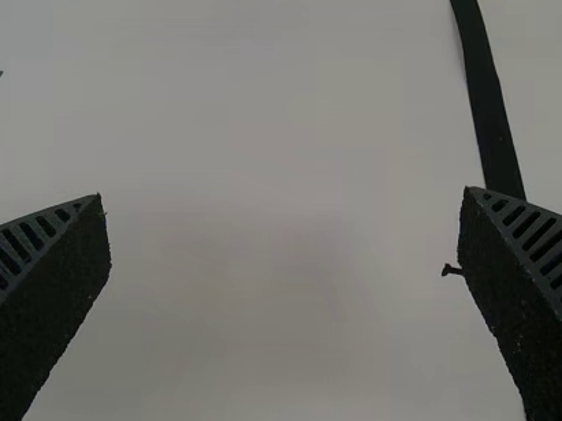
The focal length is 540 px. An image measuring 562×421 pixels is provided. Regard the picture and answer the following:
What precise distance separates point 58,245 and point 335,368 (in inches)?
8.00

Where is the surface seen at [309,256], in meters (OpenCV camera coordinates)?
(0.018, 0.027, 0.321)

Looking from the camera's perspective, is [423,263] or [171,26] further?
[171,26]

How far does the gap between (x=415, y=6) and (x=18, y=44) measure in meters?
0.34

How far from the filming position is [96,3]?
19.35 inches

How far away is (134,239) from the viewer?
33.4cm

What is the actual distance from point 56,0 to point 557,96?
43.7 cm

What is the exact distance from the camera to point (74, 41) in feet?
1.50

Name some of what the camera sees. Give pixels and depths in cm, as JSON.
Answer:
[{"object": "long black strip", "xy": [484, 89], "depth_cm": 40.1}]

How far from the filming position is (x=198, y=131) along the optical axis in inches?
15.28

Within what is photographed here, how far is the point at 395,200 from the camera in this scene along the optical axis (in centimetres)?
34.2

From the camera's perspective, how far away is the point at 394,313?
296 millimetres

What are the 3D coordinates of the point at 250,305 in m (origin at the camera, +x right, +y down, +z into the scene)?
(-0.016, 0.053, 0.304)

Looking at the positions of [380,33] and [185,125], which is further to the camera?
[380,33]

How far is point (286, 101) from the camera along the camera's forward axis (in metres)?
0.40

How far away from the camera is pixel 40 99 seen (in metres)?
0.42

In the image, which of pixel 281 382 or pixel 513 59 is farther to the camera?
pixel 513 59

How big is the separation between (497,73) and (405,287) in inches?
8.33
